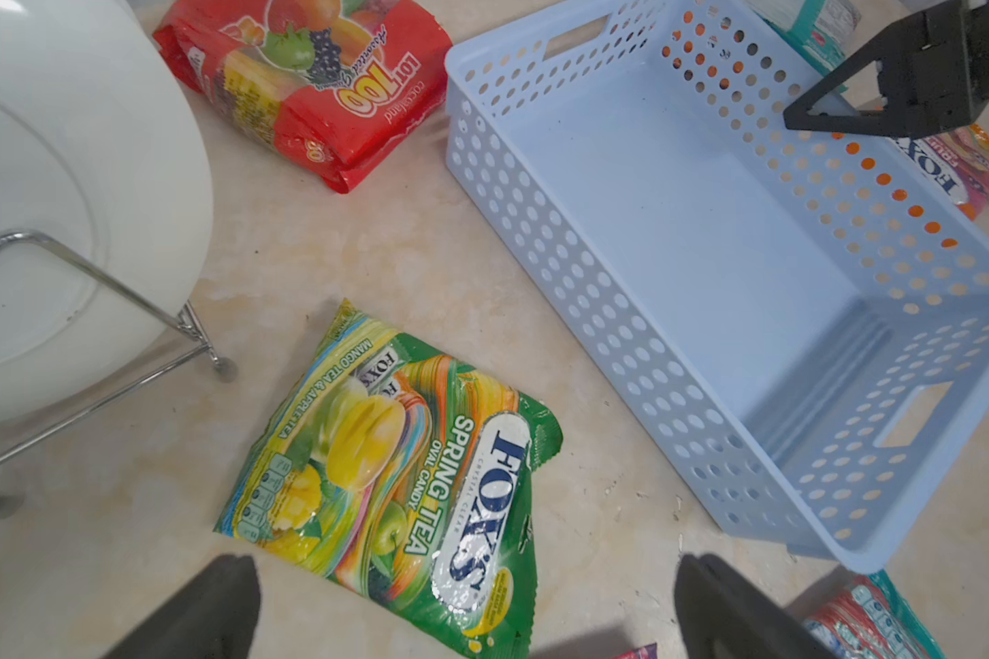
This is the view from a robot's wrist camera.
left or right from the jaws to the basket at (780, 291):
right
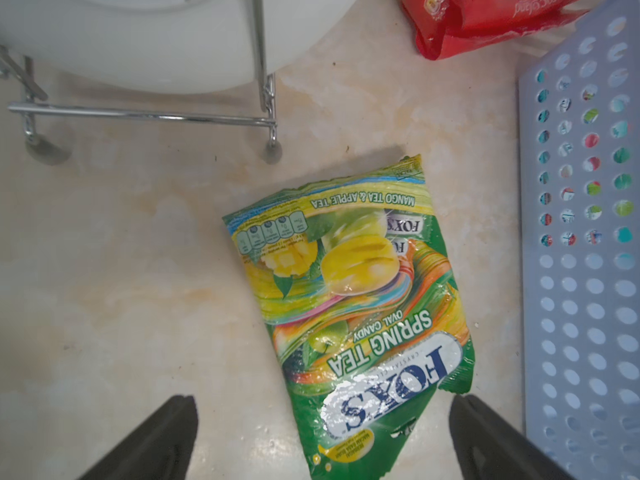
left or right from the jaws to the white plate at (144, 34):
left
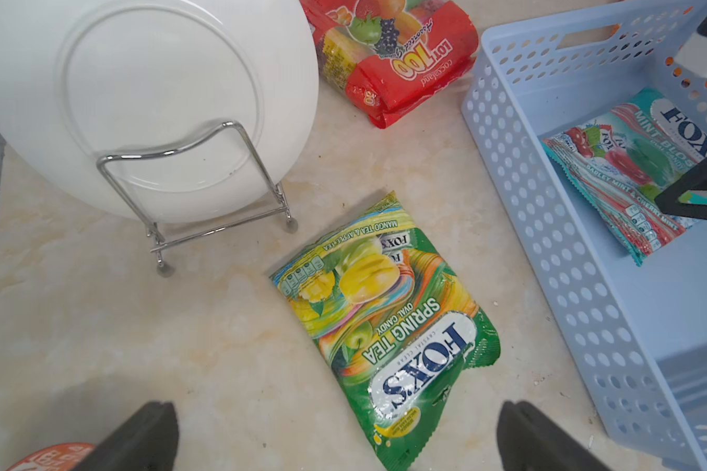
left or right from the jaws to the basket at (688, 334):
right
